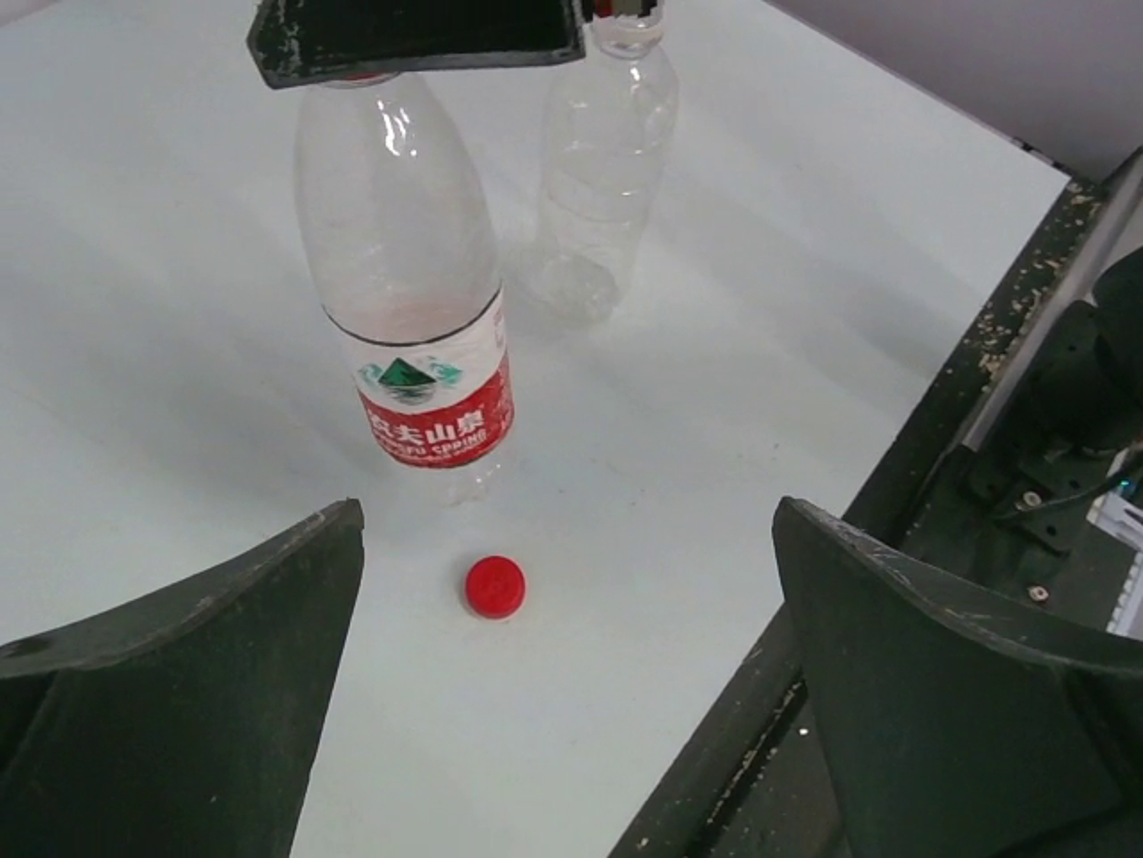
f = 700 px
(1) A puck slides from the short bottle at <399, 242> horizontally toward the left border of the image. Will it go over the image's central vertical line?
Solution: no
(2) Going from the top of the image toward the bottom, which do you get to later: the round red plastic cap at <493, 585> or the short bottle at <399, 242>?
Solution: the round red plastic cap
